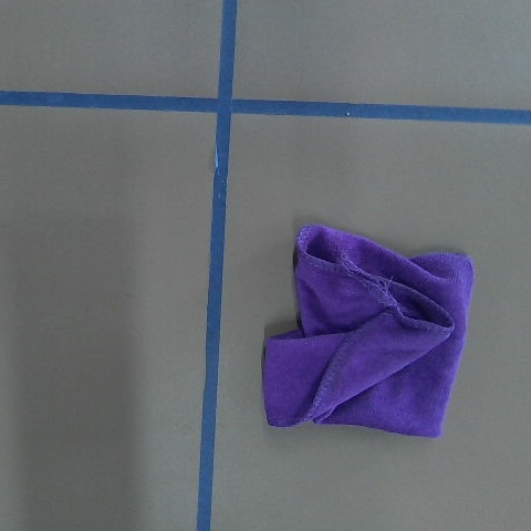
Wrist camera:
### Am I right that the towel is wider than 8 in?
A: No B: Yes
A

